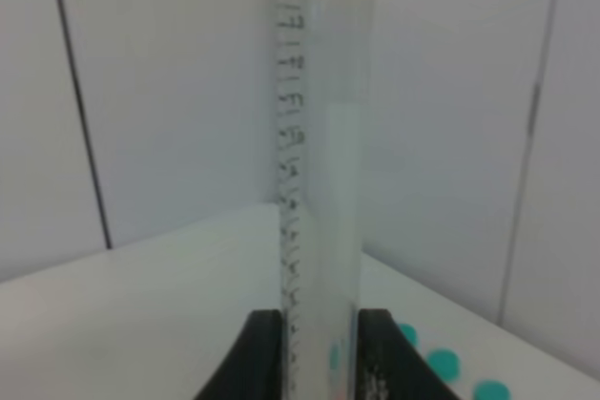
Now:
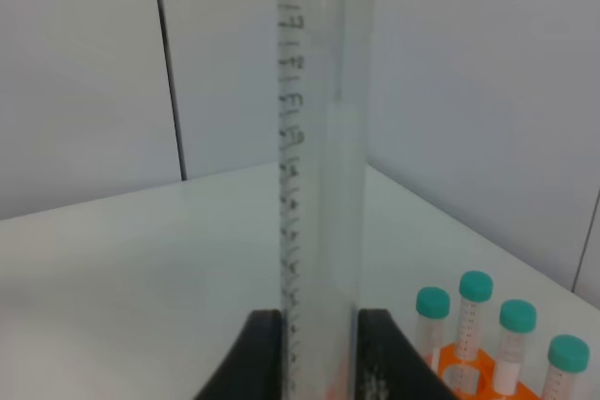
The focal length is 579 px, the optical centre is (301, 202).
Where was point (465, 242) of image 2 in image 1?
[395, 287]
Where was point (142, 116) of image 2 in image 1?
[59, 187]
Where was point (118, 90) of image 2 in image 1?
[31, 162]
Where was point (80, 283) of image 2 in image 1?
out of view
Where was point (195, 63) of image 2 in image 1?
[111, 129]
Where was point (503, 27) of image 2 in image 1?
[408, 80]
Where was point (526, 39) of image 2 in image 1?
[430, 91]
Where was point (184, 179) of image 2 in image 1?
[110, 248]
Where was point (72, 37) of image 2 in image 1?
out of view
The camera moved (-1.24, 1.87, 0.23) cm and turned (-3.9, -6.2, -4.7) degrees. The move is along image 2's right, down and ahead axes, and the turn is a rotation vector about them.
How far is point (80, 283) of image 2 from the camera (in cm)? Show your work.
Same point in image 1: out of view, so can't triangulate
Depth: about 59.0 cm
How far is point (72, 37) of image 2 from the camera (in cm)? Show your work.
Same point in image 1: out of view, so can't triangulate
Depth: about 65.8 cm
